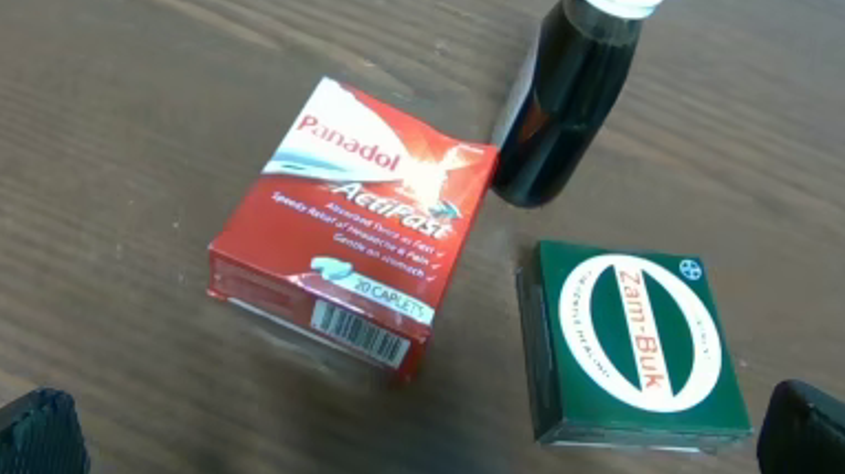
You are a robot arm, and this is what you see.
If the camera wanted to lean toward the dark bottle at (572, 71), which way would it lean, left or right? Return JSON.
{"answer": "right"}
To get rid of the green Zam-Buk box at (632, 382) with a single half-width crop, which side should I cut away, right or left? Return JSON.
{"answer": "right"}
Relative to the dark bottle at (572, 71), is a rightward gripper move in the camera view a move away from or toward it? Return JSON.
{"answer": "toward"}
